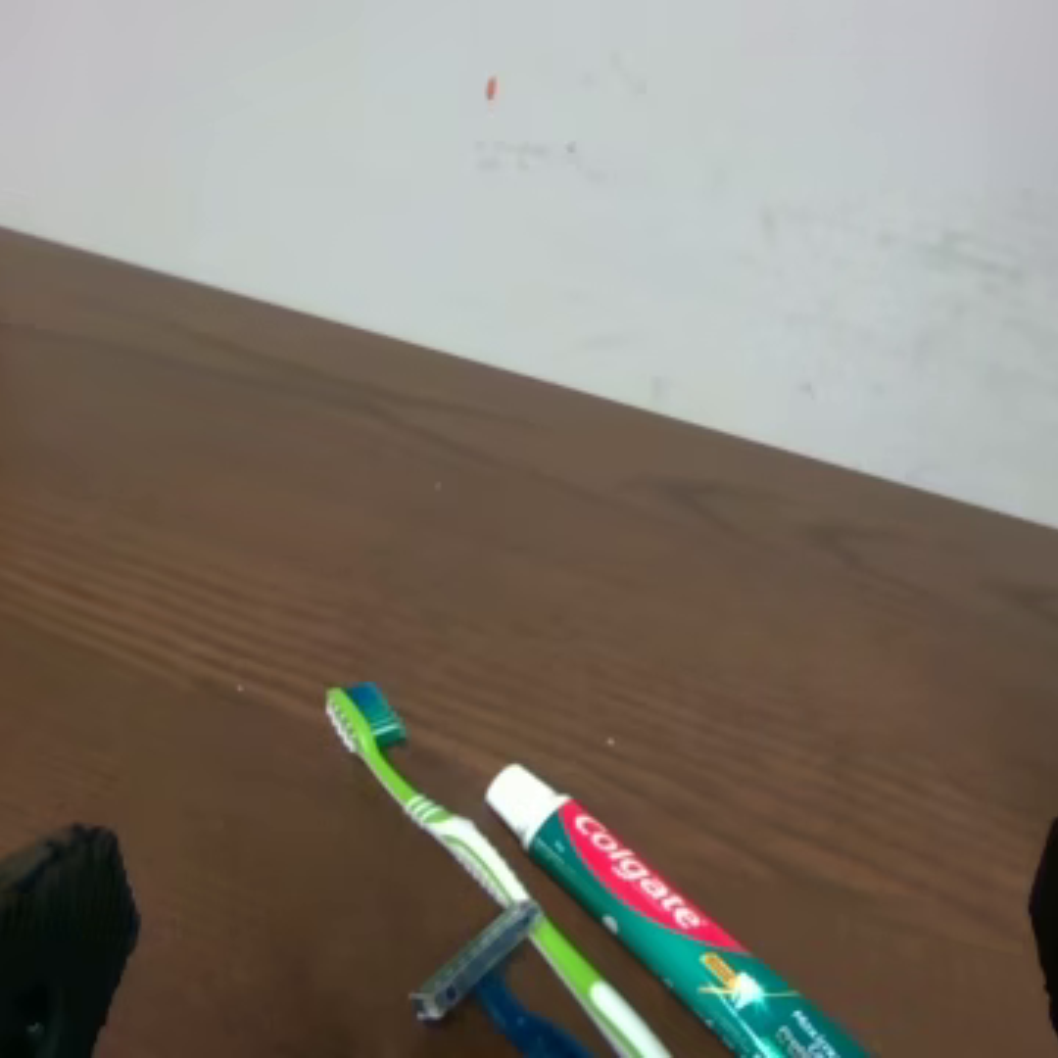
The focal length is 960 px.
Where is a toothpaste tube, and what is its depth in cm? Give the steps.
Location: (745, 988)
Edge pixels: (644, 959), (692, 903)
Span in pixels = sqrt((692 - 644)**2 + (959 - 903)**2) = 74 px
Physical span ~ 2.1 cm
Distance = focal length * physical span / span in pixels = 960 * 2.1 / 74 = 27.2 cm
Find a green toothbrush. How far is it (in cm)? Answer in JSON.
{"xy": [360, 709], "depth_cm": 33.1}
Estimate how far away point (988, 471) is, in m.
0.596
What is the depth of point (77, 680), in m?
0.330
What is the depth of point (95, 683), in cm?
33.2
